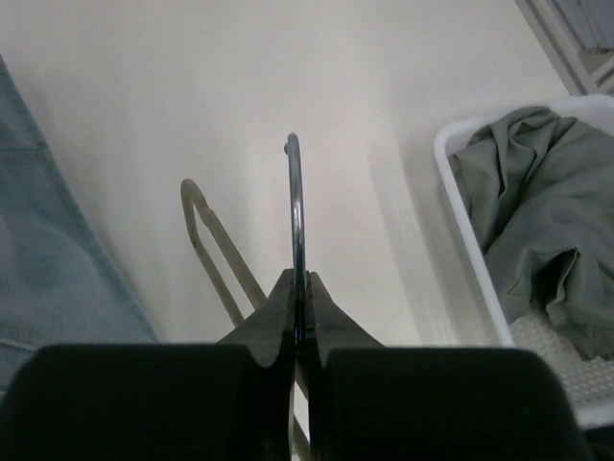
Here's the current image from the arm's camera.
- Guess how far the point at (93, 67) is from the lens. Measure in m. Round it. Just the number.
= 0.57
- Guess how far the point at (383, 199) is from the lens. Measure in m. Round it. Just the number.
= 0.53
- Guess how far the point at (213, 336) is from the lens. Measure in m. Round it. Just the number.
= 0.47
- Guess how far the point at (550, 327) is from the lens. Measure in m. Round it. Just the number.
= 0.48
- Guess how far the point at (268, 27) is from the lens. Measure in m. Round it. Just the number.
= 0.60
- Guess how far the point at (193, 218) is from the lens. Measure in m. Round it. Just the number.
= 0.51
